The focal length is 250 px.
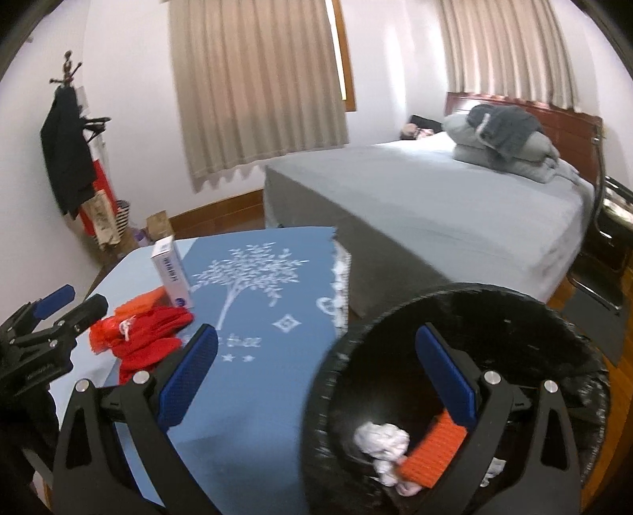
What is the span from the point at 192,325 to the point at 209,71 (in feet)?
7.008

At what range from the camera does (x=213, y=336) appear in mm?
103

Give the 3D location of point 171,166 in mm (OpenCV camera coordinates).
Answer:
(-1276, -808, 1768)

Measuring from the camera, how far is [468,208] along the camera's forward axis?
0.609m

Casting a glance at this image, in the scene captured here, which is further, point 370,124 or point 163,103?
point 370,124

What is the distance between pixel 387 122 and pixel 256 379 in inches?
114.36

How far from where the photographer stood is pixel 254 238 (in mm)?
511

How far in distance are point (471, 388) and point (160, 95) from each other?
7.869 feet

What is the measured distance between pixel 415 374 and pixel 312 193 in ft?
2.843

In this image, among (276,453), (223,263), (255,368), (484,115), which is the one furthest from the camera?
(484,115)

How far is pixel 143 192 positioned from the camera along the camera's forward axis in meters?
1.746

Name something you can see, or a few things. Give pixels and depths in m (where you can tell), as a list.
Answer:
- black-lined bin (555,330)
- box (172,271): 0.301 m
- red net bag (145,337)
- black chair (610,238)
- grey bed (435,205): 0.650 m
- orange sponge (431,453)

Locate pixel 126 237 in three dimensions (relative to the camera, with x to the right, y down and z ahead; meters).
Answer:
(-1.473, -0.160, 1.468)

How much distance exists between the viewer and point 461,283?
0.283 m

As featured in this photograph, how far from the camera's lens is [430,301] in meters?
0.273

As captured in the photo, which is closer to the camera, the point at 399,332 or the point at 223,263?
the point at 399,332

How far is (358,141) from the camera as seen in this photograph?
2.401m

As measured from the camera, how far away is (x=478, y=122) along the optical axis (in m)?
1.000
